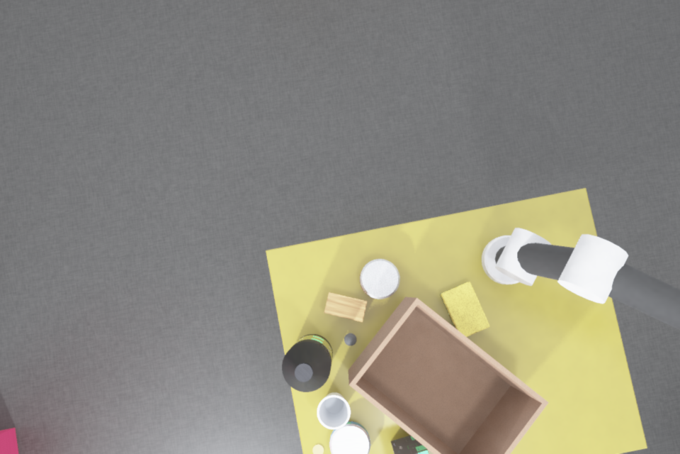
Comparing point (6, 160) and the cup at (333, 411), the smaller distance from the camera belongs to the cup at (333, 411).
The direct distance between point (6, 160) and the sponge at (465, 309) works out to 1.68m.
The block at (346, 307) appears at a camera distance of 1.35m.
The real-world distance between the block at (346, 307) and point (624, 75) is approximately 1.47m.
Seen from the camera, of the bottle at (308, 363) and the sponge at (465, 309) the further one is the sponge.
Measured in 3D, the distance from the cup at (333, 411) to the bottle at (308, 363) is 0.32m.
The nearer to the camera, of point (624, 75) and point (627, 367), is point (627, 367).
